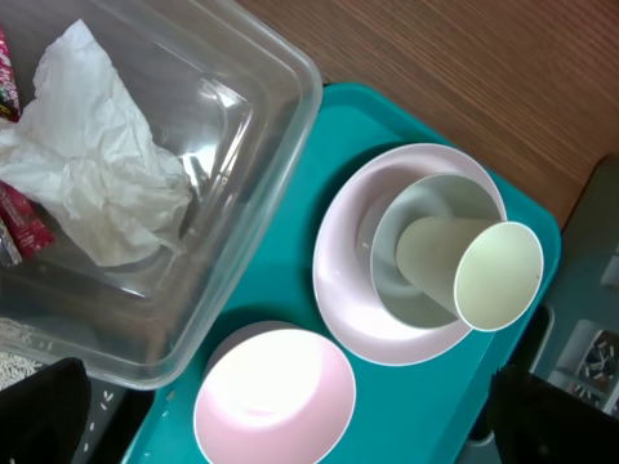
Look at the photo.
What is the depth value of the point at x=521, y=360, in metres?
0.414
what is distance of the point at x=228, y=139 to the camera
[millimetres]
297
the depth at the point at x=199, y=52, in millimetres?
273
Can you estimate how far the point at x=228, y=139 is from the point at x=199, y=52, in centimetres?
6.0
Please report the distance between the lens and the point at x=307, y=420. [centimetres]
33.3
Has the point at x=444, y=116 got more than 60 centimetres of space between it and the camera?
No
